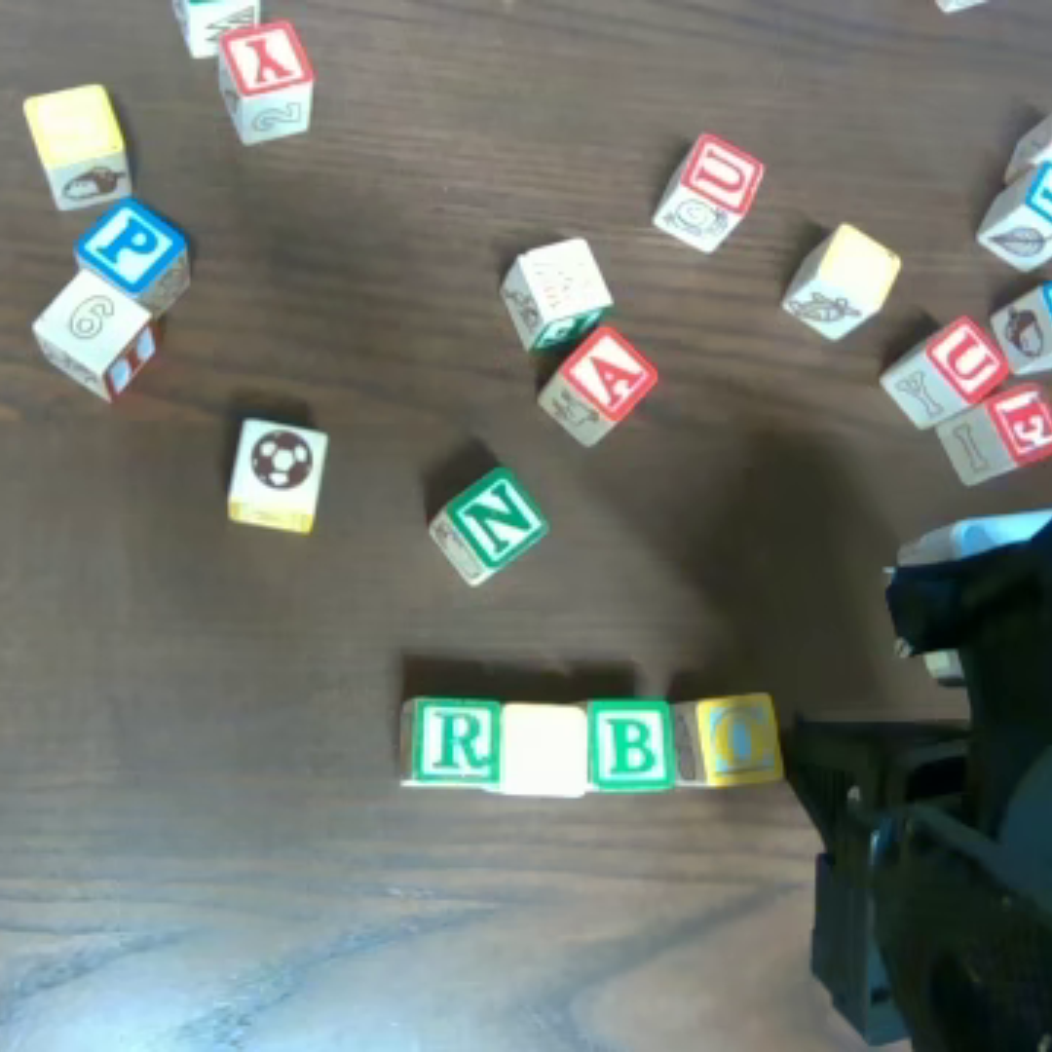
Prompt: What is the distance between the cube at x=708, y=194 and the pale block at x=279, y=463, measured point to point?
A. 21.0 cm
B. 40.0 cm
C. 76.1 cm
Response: A

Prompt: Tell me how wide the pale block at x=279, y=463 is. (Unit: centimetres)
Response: 2.9 cm

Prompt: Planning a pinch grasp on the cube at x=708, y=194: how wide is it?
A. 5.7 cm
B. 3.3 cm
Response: B

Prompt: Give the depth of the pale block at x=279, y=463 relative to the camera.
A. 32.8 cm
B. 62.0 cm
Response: A

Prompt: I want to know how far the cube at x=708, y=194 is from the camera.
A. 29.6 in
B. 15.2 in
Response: B

